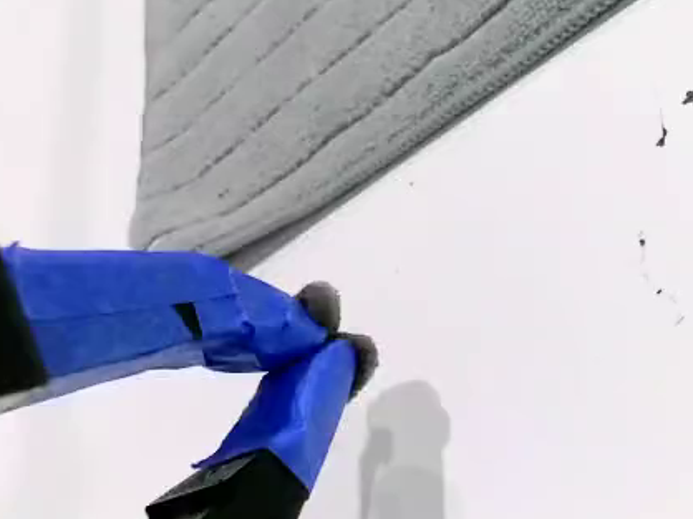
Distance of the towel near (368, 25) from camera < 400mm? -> Yes.
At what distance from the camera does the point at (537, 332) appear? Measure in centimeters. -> 14.2cm.
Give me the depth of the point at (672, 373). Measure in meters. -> 0.121m.
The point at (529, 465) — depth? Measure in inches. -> 5.3in.
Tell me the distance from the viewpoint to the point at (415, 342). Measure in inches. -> 6.5in.
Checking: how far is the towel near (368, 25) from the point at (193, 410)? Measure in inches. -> 4.6in.
